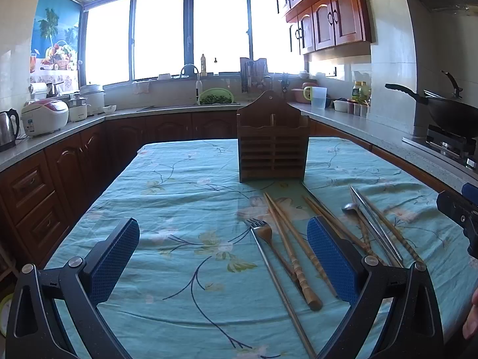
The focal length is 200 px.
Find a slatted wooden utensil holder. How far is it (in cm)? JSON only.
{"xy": [273, 129], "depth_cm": 38.5}
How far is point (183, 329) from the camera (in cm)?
13.5
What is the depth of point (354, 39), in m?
0.855
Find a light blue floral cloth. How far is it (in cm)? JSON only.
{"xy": [194, 295], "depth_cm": 17.5}
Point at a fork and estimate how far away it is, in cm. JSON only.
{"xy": [262, 228], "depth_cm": 26.0}
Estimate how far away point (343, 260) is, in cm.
6.6
